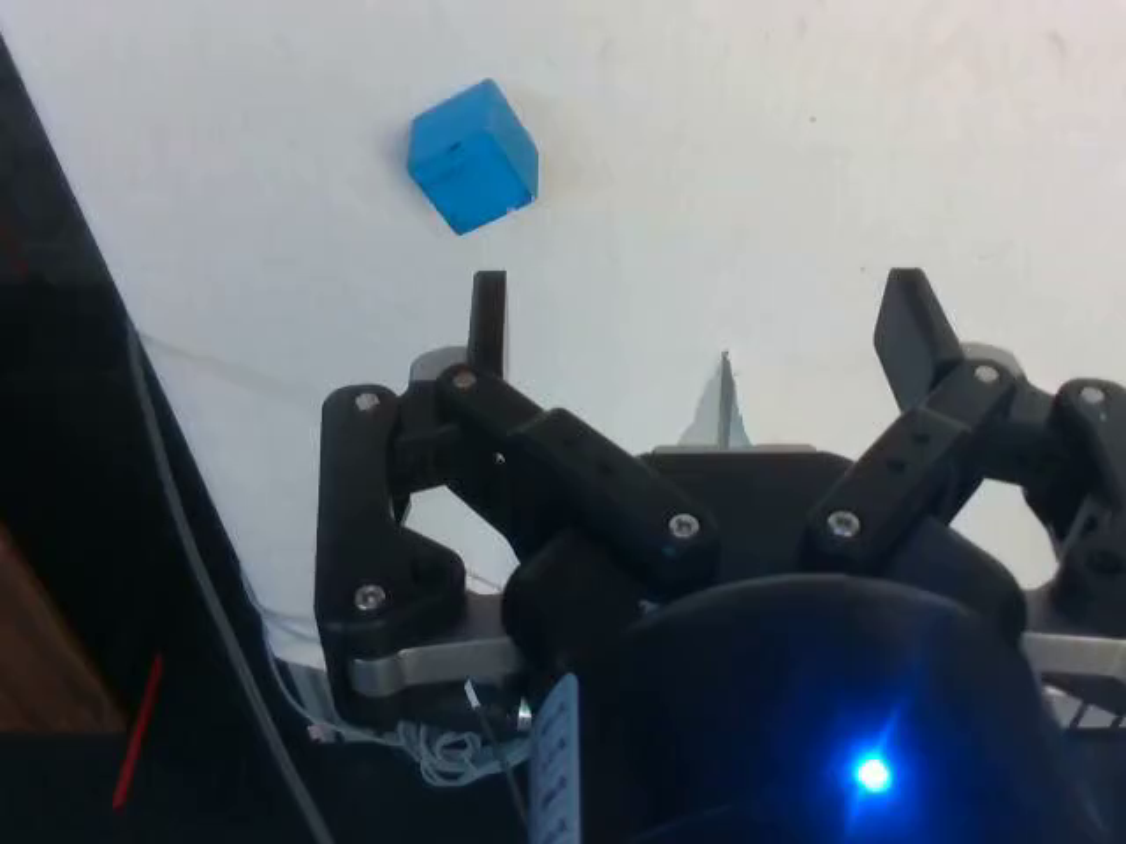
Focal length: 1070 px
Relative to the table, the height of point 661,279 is 0.0 inches.
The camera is 20.5 inches above the table.
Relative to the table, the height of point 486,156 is 2.0 inches.
